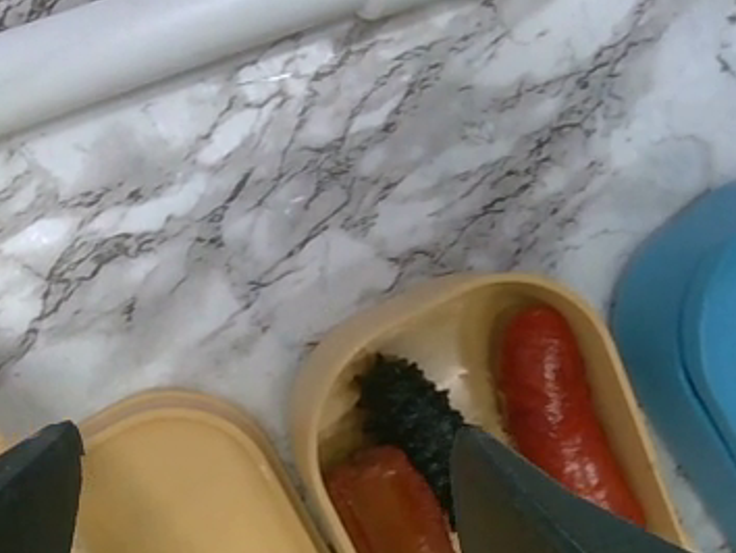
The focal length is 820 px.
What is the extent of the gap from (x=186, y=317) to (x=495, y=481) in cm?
16.2

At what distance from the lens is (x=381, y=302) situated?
0.916ft

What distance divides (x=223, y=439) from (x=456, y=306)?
3.50 inches

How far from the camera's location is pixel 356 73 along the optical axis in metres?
0.273

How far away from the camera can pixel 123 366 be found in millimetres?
254

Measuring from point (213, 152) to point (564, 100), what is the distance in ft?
0.408

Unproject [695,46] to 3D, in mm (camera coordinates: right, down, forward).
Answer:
(117, -82, 310)

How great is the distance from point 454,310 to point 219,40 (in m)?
0.114

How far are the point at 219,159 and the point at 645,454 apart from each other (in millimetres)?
164

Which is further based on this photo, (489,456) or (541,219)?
(541,219)

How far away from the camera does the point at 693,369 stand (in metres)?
0.257

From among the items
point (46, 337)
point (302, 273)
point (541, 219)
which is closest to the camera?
point (46, 337)

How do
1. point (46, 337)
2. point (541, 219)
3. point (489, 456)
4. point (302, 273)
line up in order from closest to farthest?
1. point (489, 456)
2. point (46, 337)
3. point (302, 273)
4. point (541, 219)

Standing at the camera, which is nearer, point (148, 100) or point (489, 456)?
point (489, 456)

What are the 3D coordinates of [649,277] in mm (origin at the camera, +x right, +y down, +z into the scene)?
(94, 1, 283)

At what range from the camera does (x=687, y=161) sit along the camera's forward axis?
311mm

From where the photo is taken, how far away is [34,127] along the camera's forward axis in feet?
0.801

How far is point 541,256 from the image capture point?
295 millimetres

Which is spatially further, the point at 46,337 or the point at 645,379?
the point at 645,379

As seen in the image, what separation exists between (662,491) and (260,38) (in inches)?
7.42

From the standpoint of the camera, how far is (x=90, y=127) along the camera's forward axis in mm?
249

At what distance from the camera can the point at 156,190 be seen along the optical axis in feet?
0.839

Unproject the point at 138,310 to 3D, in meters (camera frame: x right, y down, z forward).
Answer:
(-0.073, 0.011, 0.255)
